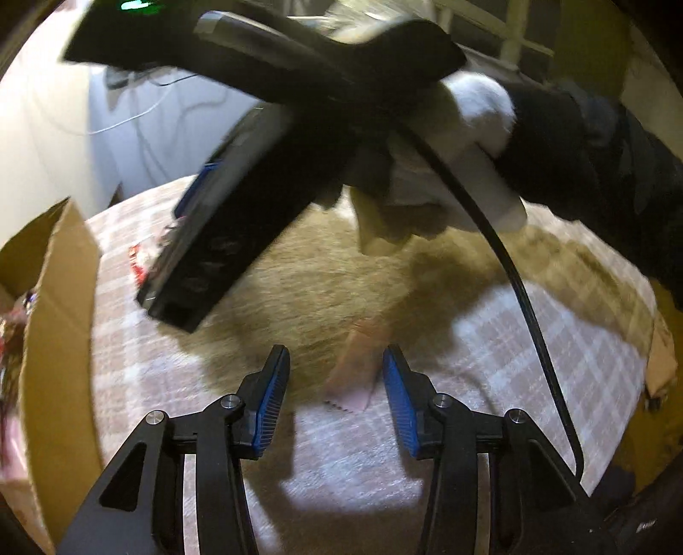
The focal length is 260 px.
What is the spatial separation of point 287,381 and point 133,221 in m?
0.208

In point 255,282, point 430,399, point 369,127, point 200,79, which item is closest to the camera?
point 369,127

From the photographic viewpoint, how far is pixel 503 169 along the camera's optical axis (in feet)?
0.284

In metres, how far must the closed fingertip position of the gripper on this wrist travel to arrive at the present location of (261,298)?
0.054

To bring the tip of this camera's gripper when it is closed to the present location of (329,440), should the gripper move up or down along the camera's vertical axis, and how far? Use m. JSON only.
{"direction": "down", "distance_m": 0.036}

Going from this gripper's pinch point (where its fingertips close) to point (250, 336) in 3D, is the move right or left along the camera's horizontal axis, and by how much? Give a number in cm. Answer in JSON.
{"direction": "left", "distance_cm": 4.6}

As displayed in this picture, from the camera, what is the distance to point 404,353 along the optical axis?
0.132m

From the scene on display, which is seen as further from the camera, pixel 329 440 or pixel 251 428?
pixel 329 440

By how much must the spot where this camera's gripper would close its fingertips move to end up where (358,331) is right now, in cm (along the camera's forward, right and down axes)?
(0.9, 1.2, -0.9)

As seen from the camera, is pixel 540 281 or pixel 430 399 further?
pixel 540 281

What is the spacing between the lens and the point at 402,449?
10.1 centimetres

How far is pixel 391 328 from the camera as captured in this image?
14.1 centimetres

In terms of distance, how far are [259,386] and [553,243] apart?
28.7 cm

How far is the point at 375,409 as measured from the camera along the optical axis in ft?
0.370

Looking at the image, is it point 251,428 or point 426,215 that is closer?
point 251,428

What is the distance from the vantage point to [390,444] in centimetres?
10.2

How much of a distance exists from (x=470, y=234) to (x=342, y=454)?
18.9 centimetres

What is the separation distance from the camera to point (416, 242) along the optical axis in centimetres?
18.6

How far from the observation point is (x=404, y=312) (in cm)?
14.8

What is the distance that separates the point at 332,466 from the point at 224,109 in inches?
26.98

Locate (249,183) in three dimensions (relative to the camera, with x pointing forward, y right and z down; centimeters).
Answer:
(5.5, -2.0, -2.3)

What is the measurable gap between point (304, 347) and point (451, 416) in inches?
3.28

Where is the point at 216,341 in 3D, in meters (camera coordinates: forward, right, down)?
(0.130, -0.065, 0.032)

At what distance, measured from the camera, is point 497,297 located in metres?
0.159

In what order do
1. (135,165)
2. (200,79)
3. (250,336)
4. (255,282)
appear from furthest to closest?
(135,165)
(200,79)
(255,282)
(250,336)

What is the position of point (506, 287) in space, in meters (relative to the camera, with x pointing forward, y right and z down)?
(0.165, 0.126, 0.003)
